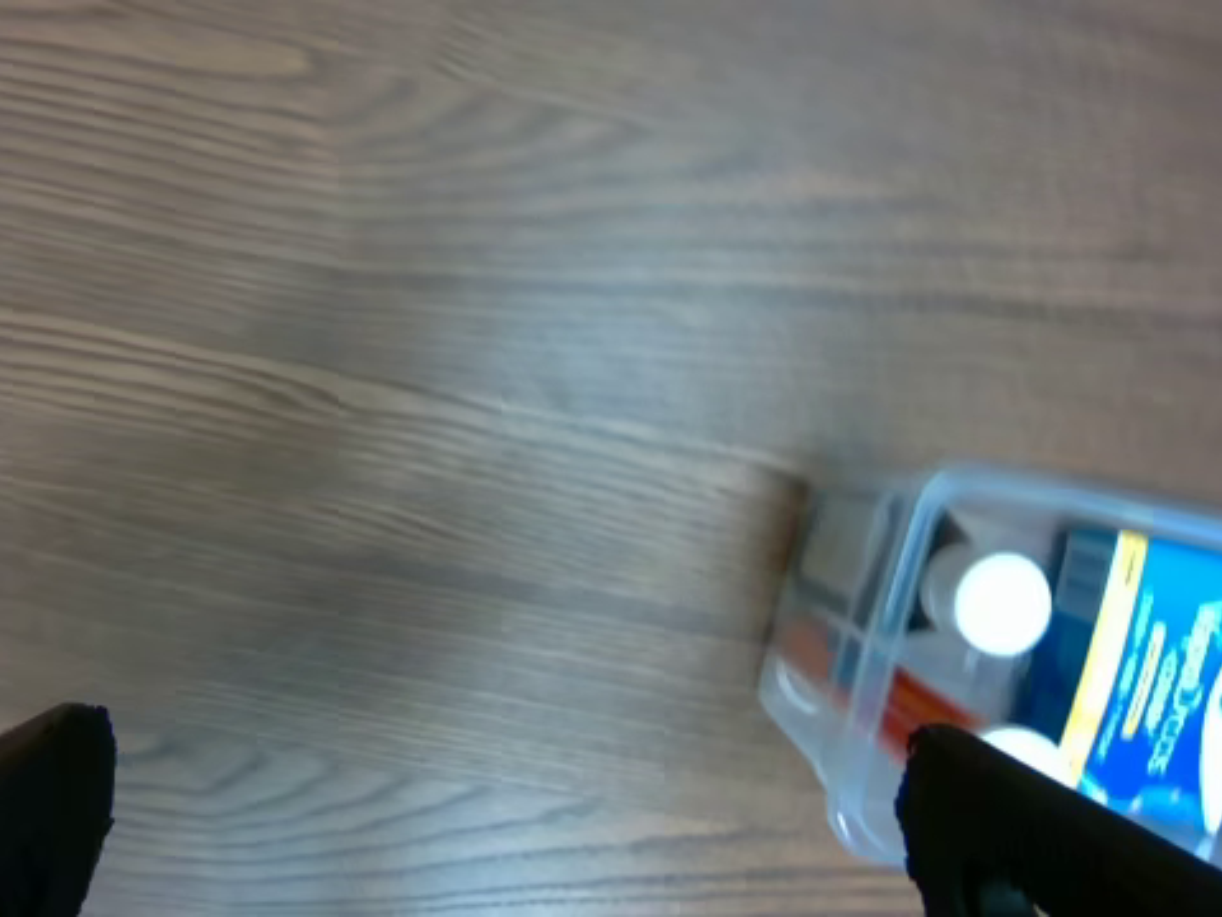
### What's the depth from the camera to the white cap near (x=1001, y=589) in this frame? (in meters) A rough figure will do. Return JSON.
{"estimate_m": 0.24}

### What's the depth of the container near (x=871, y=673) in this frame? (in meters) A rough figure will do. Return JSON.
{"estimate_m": 0.26}

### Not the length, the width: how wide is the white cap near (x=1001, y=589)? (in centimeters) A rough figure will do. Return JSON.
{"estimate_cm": 3}

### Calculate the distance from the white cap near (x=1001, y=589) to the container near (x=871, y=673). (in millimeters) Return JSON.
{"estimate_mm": 45}

